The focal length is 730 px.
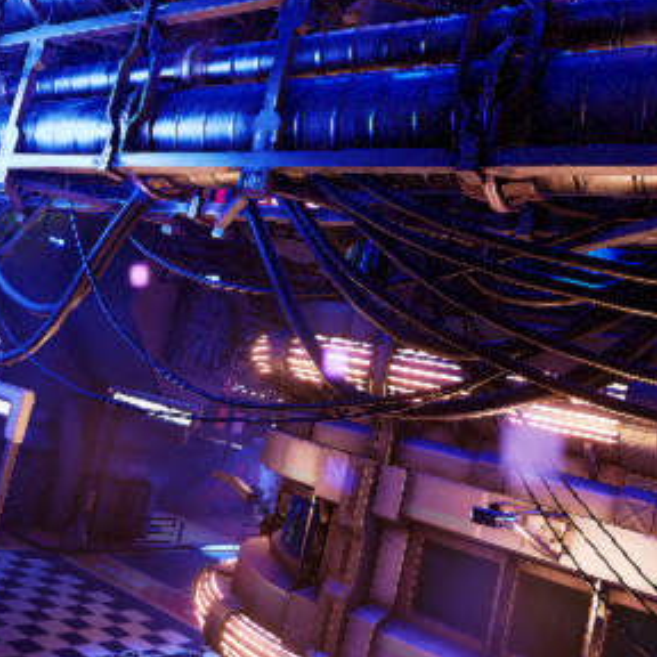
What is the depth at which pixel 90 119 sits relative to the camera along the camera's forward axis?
10.4m

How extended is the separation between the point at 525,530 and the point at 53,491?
1146 inches

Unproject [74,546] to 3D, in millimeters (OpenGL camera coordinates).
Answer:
(-11254, -9496, -30776)

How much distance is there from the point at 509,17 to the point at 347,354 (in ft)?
17.1

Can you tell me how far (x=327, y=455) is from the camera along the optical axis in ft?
37.5

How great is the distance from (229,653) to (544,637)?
471 cm

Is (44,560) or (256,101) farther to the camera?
(44,560)

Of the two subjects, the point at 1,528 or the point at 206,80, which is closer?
the point at 206,80

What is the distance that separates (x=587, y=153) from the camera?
6552 mm

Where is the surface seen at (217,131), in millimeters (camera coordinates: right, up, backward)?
(-1457, 2513, -9095)

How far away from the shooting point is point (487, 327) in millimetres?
11041

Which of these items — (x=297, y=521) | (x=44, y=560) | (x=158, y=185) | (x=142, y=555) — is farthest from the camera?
(x=142, y=555)

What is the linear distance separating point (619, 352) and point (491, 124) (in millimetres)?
2378

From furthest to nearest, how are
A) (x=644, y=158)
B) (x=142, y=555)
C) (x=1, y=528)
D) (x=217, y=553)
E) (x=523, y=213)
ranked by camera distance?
1. (x=217, y=553)
2. (x=142, y=555)
3. (x=1, y=528)
4. (x=523, y=213)
5. (x=644, y=158)

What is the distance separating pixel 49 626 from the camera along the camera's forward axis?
21.9m

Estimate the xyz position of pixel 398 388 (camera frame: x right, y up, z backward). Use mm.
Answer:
(919, -868, -10948)

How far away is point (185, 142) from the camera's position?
940 centimetres

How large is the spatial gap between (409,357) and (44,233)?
2465cm

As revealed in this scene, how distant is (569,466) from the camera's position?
1058 centimetres

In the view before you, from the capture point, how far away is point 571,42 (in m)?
8.03

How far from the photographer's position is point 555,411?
9.83 m

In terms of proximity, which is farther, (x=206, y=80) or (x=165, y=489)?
(x=165, y=489)

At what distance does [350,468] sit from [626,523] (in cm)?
363
